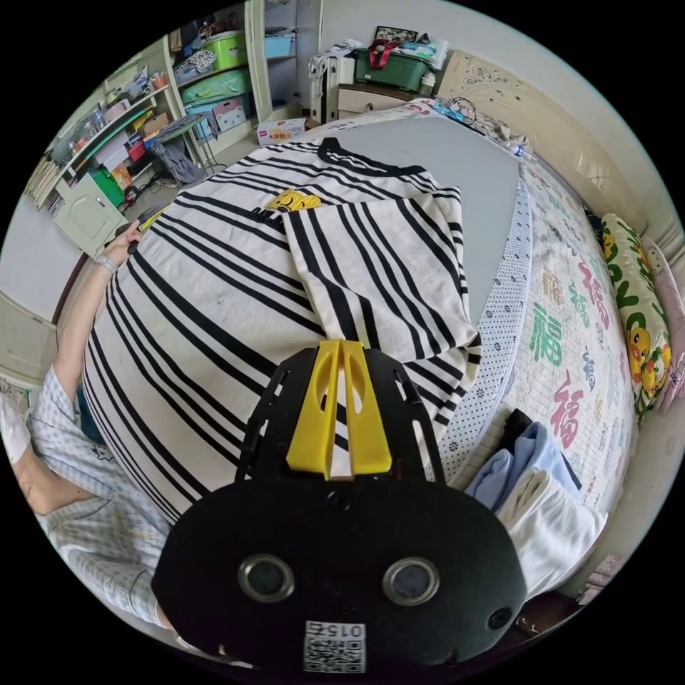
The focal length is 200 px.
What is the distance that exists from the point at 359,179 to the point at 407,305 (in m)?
0.228

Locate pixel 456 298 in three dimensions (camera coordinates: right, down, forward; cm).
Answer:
(12.8, -5.3, 20.3)

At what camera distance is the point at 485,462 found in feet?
0.566

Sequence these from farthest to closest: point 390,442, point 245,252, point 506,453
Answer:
point 245,252
point 506,453
point 390,442

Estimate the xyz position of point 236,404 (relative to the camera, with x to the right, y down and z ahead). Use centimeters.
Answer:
(-10.0, 5.5, 16.8)

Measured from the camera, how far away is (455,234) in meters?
0.222

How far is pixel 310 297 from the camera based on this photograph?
0.194 meters

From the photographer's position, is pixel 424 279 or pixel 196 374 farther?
pixel 424 279

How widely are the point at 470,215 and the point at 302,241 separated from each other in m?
0.282

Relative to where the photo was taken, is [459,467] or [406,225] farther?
[406,225]

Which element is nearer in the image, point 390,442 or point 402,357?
point 390,442

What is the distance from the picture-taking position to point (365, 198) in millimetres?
240

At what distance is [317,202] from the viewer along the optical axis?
0.234 m

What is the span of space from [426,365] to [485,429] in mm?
108

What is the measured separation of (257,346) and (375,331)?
0.369ft

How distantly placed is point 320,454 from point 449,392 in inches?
6.40

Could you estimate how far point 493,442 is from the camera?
179 mm

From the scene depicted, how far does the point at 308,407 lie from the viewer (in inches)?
3.02

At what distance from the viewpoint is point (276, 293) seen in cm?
19.8

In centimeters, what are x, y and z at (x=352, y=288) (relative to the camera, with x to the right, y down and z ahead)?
(1.0, -5.9, 20.2)

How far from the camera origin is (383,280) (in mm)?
207

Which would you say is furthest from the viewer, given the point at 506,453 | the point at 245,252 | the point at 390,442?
the point at 245,252

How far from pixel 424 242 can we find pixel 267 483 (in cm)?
27.4
